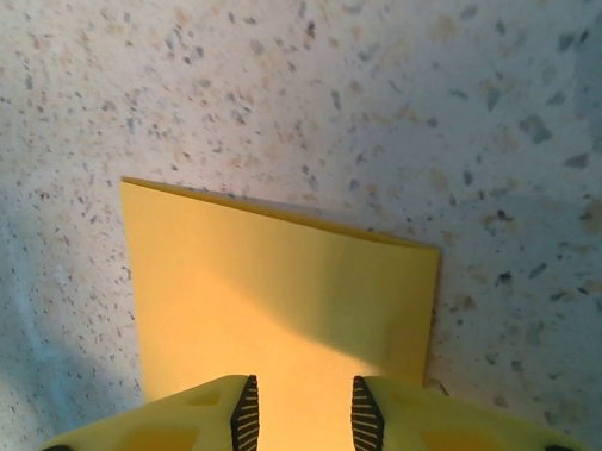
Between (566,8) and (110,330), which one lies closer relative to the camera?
(566,8)

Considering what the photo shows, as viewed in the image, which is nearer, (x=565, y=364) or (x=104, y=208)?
(x=565, y=364)

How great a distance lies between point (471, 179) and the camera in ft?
0.259

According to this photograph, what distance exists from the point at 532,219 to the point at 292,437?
83 millimetres

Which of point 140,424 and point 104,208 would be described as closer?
point 140,424

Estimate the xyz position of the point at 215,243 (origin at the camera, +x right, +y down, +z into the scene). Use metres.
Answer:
(-0.022, 0.005, 0.119)

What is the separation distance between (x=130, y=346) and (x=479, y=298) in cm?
11.9

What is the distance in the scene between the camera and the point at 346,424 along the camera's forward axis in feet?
0.357

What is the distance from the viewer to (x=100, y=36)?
0.126 m

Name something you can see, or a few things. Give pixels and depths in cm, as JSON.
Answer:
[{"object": "paper", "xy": [274, 293], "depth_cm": 11.1}]

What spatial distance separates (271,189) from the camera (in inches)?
4.12

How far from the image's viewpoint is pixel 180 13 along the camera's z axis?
0.107 metres

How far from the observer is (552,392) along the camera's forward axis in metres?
0.080

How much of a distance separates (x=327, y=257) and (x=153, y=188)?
0.058 m

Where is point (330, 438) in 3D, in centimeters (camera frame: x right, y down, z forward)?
(0.7, 5.2, 11.3)

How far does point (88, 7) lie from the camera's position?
0.415 feet

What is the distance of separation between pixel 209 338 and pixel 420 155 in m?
0.080

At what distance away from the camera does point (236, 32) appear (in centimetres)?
10.0
